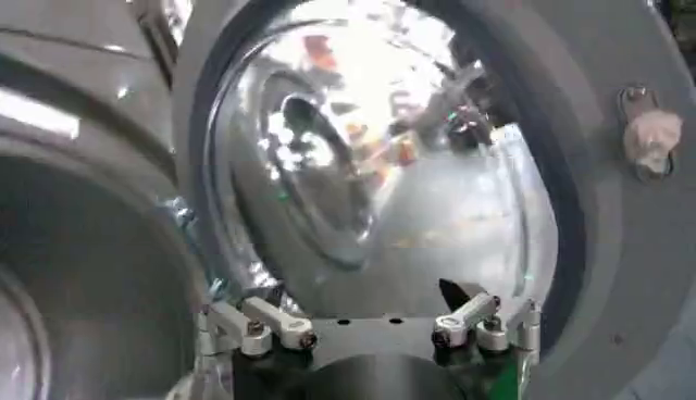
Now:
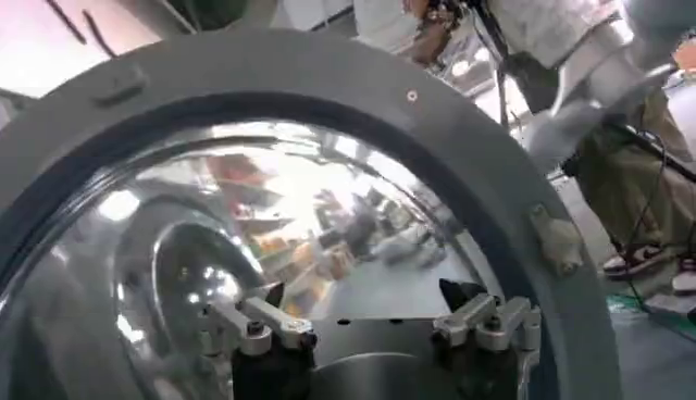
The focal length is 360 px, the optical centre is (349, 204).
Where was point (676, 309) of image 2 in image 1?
out of view
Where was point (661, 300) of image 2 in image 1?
out of view
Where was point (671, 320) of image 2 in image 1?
out of view
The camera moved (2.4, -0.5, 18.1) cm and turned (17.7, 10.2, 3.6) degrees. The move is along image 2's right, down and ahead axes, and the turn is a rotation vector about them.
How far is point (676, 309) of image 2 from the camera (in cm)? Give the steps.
Match in image 1: out of view, so can't triangulate
Estimated depth ≈ 94.2 cm
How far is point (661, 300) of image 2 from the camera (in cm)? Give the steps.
Match in image 1: out of view, so can't triangulate
Estimated depth ≈ 101.0 cm
